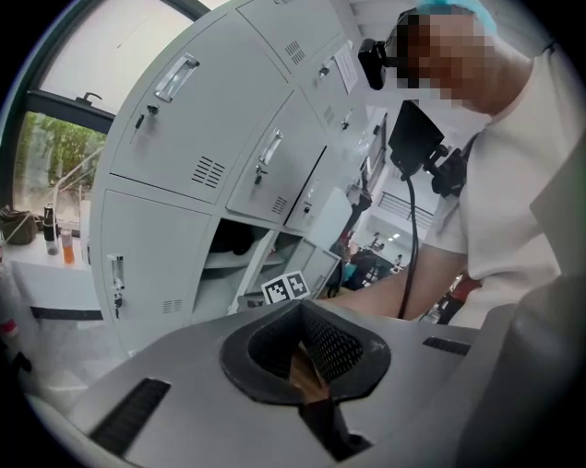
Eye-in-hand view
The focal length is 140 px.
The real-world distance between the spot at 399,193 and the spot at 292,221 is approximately 625.5 cm.
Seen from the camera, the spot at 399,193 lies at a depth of 479.5 cm.
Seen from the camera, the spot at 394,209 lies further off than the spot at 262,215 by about 440.1 cm.
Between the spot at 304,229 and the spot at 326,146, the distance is 44.6 cm.
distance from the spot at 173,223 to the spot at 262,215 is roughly 28.5 cm
